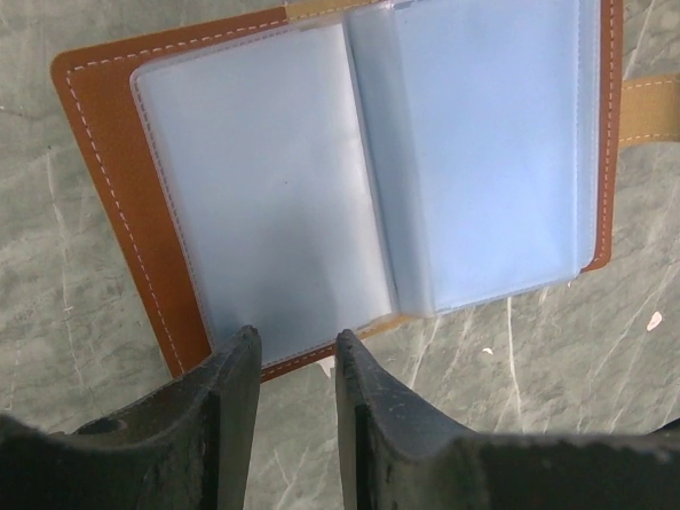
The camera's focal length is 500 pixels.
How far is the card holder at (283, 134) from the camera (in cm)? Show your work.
True size ≈ 14.5 cm
Edges: (113, 226), (617, 119)
Apparent size = √((617 - 113)² + (226 - 119)²) = 515 px
Distance from the camera = focal length · true size / apparent size = 500 · 14.5 / 515 = 14.1 cm
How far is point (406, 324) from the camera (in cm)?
18.0
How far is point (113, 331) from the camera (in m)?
0.14
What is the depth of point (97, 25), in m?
0.12
